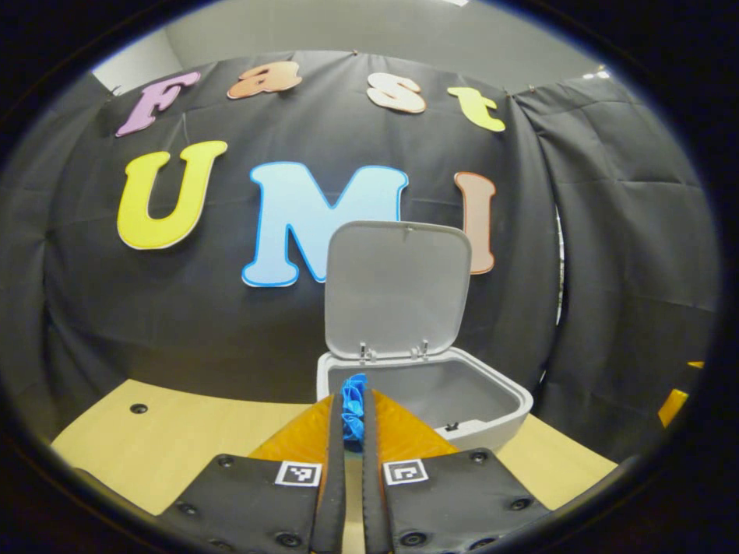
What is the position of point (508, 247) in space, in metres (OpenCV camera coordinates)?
(0.450, -0.109, 0.714)

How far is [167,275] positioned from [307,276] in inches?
14.92

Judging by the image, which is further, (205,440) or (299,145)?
(299,145)

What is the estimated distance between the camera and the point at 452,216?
26.16 inches

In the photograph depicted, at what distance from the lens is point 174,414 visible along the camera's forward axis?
1.294 ft

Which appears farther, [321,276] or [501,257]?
[501,257]

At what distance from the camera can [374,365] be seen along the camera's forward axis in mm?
316

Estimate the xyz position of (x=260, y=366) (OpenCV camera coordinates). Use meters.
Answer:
(-0.275, 0.261, 0.553)

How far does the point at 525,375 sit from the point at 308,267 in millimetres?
926

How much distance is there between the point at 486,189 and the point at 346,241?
60.0 centimetres

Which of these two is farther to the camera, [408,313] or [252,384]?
[252,384]

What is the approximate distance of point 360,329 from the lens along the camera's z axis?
1.102 feet

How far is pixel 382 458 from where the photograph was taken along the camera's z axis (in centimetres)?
6.6

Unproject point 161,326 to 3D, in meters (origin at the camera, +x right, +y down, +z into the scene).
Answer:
(-0.552, 0.146, 0.483)

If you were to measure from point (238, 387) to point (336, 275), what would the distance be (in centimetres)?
50.7

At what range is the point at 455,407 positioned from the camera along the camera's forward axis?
0.301 metres

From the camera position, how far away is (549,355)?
2.529ft

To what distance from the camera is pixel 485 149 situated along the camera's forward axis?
682mm

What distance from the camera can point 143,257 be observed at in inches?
18.15

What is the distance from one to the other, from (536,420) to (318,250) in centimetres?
79.9

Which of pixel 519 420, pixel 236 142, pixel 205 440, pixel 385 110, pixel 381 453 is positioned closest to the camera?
pixel 381 453

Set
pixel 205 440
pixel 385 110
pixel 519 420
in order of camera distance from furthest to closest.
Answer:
pixel 385 110 > pixel 205 440 > pixel 519 420

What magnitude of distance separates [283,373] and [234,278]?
0.983 feet
